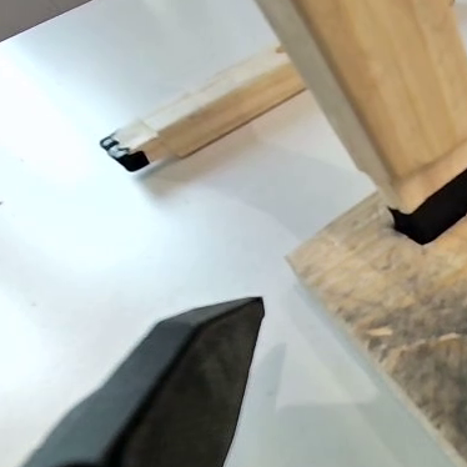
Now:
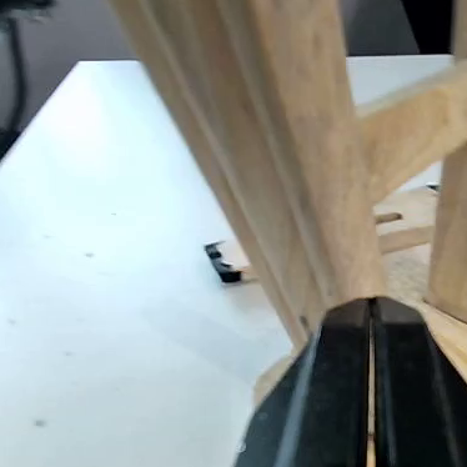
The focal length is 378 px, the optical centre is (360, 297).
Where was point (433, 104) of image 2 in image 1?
out of view
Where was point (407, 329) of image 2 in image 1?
on the gripper
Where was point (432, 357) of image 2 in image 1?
on the gripper
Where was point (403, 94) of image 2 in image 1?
out of view
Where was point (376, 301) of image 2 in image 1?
on the gripper
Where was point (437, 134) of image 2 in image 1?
out of view
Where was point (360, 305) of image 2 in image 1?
on the gripper
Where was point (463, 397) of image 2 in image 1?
on the gripper
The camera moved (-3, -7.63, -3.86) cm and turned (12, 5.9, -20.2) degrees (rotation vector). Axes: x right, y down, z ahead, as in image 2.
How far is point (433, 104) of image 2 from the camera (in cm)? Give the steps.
Match in image 1: out of view, so can't triangulate
Depth: about 12.7 cm
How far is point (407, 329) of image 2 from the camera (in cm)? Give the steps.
Match in image 1: it moves with the camera, so can't triangulate
Depth: about 7.9 cm
